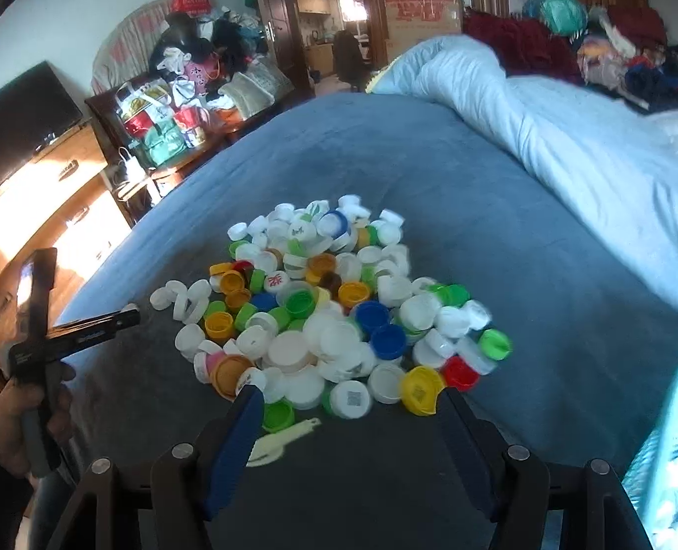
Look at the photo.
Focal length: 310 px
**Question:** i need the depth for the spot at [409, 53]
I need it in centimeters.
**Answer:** about 99.2 centimeters

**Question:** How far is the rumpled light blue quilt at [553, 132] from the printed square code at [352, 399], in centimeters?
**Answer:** about 66.4 centimeters

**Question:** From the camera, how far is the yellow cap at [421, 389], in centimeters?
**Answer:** about 22.1 centimeters

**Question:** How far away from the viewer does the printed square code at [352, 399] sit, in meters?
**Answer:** about 0.218 meters

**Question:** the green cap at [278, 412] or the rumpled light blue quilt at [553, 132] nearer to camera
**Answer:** the green cap

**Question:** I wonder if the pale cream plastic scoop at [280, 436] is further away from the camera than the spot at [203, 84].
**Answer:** nope

